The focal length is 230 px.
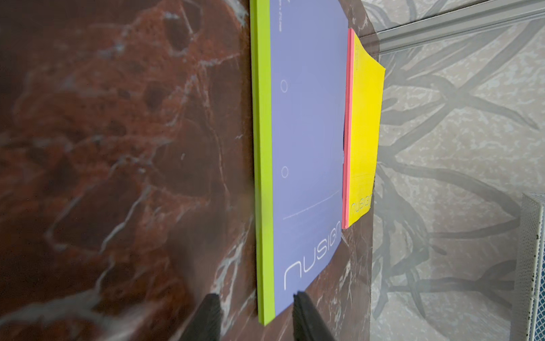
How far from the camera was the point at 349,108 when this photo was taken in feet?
0.856

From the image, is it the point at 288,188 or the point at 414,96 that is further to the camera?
the point at 414,96

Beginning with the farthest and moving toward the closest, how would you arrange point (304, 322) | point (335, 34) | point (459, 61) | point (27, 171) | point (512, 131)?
point (459, 61) → point (512, 131) → point (335, 34) → point (304, 322) → point (27, 171)

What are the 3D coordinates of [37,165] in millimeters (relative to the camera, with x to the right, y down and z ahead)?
(-59, -1, 52)

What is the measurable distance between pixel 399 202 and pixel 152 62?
544 millimetres

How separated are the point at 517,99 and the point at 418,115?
134 mm

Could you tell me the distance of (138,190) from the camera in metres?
0.074

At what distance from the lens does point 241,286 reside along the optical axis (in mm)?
121

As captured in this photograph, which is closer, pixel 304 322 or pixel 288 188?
pixel 304 322

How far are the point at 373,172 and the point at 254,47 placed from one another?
31.6cm

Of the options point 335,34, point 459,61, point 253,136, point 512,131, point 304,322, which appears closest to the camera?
point 304,322

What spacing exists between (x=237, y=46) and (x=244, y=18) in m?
0.016

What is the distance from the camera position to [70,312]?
5.8cm

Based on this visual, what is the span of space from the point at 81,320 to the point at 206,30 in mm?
106

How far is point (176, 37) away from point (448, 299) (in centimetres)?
62.5

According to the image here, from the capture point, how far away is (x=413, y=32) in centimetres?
45.2

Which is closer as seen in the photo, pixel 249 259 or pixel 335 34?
pixel 249 259

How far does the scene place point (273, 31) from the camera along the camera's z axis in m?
0.126

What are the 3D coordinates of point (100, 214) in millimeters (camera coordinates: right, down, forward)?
(-52, 12, 64)

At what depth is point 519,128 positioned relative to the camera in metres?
0.410

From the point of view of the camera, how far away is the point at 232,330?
0.116 metres

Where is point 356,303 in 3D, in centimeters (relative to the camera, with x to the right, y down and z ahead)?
(13.2, 19.7, 36.3)

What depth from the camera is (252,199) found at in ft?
0.419
